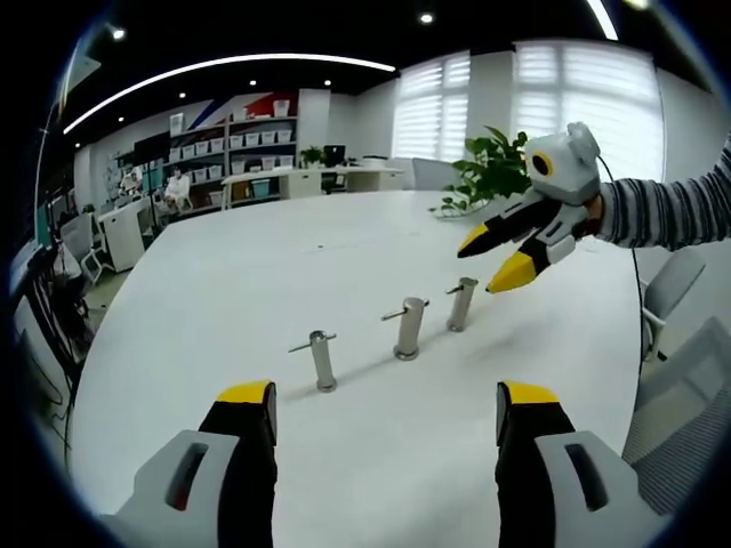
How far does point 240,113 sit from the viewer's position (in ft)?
10.788

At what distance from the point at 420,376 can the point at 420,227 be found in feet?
1.622

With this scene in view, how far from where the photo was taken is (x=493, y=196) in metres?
0.705

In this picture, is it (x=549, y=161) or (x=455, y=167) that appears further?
(x=455, y=167)

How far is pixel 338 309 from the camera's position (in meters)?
0.304

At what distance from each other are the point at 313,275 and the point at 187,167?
16.484ft

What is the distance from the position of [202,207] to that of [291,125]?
2.407 metres

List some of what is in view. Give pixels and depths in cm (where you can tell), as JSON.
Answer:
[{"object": "plant", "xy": [492, 159], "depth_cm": 70.4}, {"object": "dark ceiling", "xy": [342, 29]}]

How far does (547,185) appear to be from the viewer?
7.60 inches

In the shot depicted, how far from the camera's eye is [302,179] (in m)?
2.470

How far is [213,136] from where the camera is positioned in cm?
325.3

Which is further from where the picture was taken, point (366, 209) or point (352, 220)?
point (366, 209)

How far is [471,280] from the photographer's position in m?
0.259

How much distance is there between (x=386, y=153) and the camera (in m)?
4.079

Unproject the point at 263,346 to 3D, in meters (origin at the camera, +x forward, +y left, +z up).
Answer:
(0.235, 0.129, -0.073)

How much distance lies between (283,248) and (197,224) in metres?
0.492

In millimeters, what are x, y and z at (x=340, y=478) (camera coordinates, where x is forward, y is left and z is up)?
(127, 29, -141)

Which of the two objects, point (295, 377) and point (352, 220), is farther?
point (352, 220)
